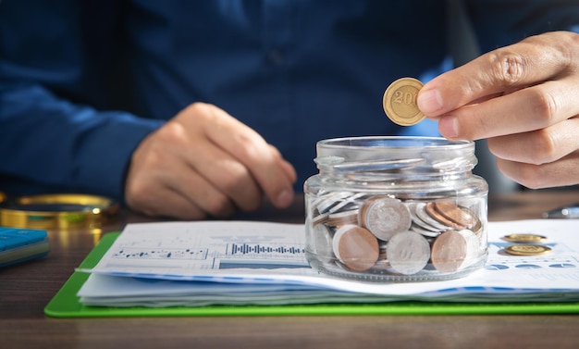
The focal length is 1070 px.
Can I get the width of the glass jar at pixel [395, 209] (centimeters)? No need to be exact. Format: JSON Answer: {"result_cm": 9}
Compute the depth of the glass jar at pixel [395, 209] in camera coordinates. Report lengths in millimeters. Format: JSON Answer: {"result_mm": 514}
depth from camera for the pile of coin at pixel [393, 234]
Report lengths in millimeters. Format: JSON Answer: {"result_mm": 512}
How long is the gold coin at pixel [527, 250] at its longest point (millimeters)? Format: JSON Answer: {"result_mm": 24}
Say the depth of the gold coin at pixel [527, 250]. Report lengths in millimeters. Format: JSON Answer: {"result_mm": 569}
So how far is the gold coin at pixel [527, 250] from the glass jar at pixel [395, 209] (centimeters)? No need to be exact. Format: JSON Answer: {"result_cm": 10}
